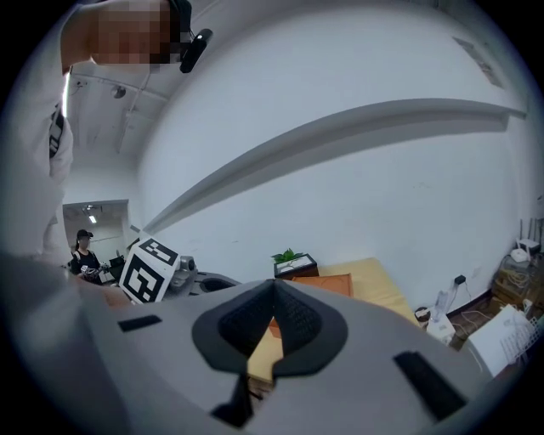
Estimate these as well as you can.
How far from the camera would you say the container near <327, 283> is, in centimetres? Just the number.
45.0
Measure the surface at <239, 109> to the container near <327, 283>, straight line. Use centimetres. Just the number.
106.5
Is it the surface at <239, 109> or the surface at <162, 161> that's farther from the camera?
surface at <162, 161>
distance from camera to the surface at <204, 265>, in centimetres? Just the number.
123.9
How far off is the surface at <184, 206> from whoever took this picture, in centimetres? Just the number.
126.8
distance camera the surface at <257, 197>
Use centimetres. Just the number.
86.5
Tell me the distance between the camera and the surface at <274, 234>. Use centimetres. Just the number.
84.5
